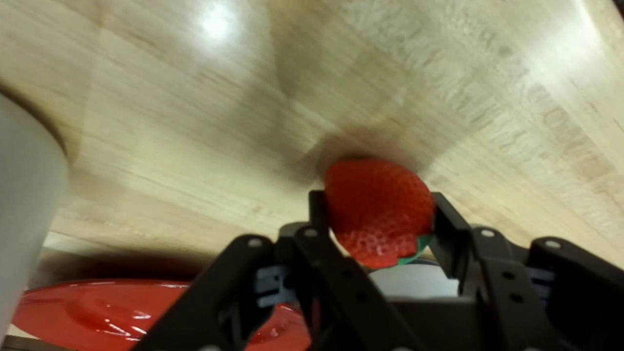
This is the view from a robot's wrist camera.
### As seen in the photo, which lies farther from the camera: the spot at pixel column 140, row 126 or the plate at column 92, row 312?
plate at column 92, row 312

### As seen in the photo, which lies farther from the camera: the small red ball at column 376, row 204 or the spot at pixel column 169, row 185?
spot at pixel column 169, row 185

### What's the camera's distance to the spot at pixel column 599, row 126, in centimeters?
14.1

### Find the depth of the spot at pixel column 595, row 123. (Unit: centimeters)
13.9

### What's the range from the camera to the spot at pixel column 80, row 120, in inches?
5.5

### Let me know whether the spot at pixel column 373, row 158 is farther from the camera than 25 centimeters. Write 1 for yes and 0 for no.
0

